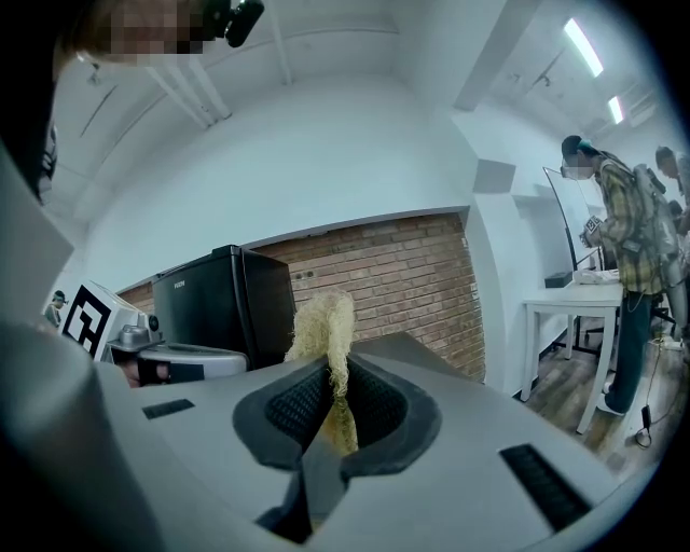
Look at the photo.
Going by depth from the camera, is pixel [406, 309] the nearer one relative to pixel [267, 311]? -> No
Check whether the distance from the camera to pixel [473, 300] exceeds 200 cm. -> No
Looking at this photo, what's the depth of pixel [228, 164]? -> 89 cm
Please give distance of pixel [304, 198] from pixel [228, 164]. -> 70 cm
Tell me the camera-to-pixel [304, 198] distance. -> 85 cm
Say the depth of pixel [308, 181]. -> 86 cm
